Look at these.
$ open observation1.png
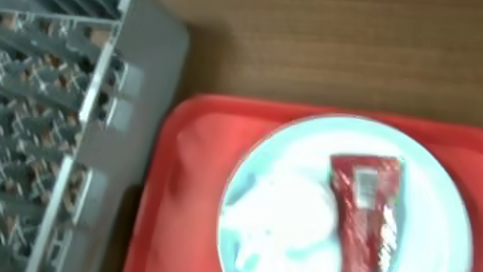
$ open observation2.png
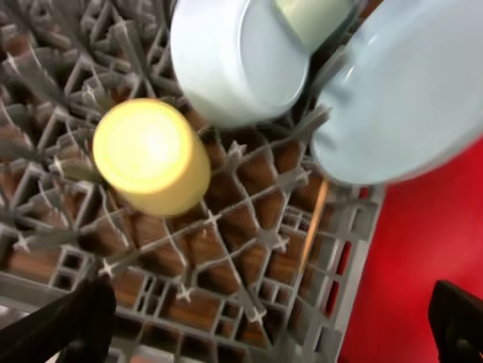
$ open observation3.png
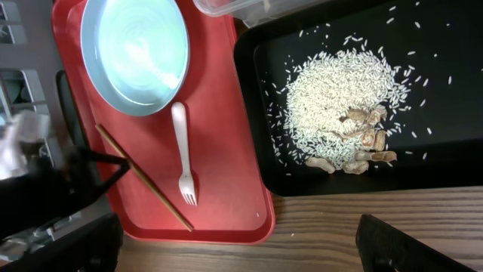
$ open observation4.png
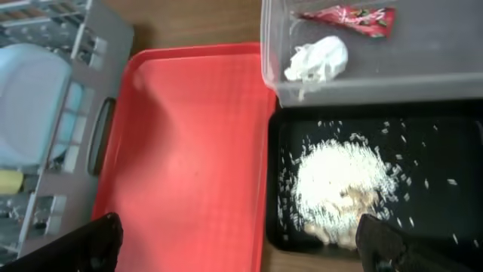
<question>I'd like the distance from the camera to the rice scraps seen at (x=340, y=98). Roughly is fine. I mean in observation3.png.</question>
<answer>27 cm</answer>
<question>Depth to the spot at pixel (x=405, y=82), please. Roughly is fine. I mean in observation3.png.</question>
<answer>24 cm</answer>
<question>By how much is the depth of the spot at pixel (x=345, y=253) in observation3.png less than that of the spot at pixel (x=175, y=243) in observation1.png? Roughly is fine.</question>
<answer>8 cm</answer>
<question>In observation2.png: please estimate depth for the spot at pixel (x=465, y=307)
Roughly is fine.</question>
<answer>7 cm</answer>
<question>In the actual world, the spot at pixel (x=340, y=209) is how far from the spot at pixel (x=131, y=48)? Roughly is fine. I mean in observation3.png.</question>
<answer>35 cm</answer>
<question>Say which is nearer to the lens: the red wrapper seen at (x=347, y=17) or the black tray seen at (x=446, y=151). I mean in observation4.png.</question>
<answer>the black tray</answer>
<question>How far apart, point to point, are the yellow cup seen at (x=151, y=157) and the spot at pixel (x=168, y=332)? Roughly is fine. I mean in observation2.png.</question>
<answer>18 cm</answer>
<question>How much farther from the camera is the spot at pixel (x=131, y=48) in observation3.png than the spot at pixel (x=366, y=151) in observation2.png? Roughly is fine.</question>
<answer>9 cm</answer>
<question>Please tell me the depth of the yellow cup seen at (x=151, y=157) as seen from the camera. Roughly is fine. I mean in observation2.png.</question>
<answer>19 cm</answer>
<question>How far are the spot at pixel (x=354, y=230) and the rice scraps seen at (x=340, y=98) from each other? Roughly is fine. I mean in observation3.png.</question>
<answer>16 cm</answer>
